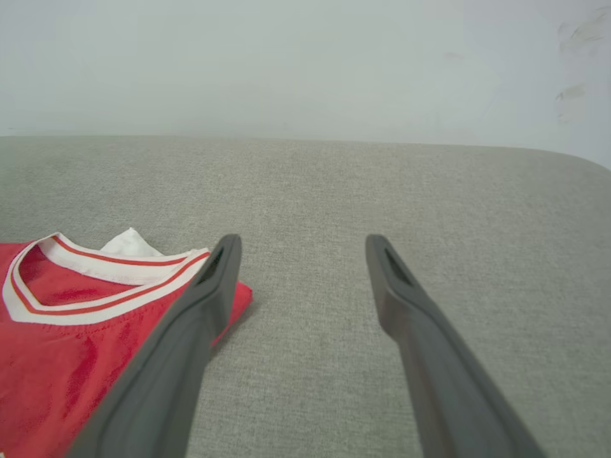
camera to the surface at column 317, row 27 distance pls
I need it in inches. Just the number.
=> 18.8
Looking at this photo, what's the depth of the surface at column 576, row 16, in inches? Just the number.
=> 16.9
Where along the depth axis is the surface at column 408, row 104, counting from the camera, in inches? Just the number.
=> 21.0
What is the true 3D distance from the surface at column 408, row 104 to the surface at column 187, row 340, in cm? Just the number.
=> 56.2
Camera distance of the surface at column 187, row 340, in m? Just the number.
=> 0.069
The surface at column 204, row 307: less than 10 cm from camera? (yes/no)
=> yes
